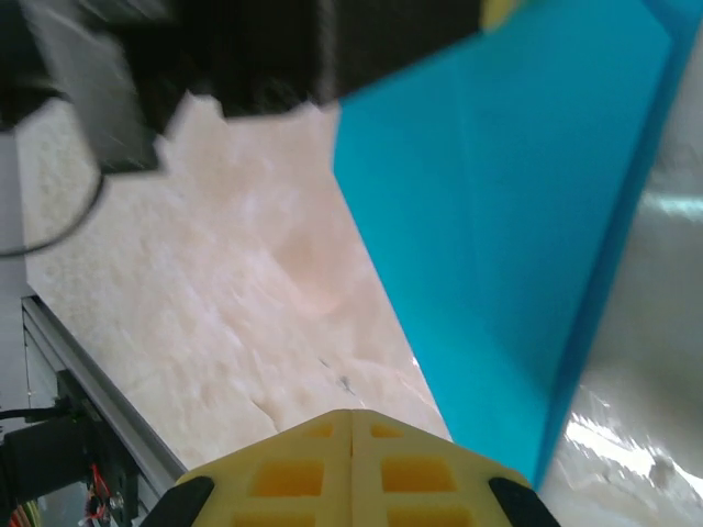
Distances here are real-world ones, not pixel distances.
est. distance the point at x=222, y=85 to the point at x=353, y=121	7.9 centimetres
farther object (the point at x=353, y=121 | the point at x=135, y=277)	the point at x=135, y=277
lens-to-point at x=483, y=238 distance	12.2 centimetres
the point at x=299, y=123 depth value	17.0 centimetres
the point at x=46, y=321 depth value	52.3 centimetres
closer one (the point at x=222, y=85, the point at x=252, y=167)	the point at x=222, y=85
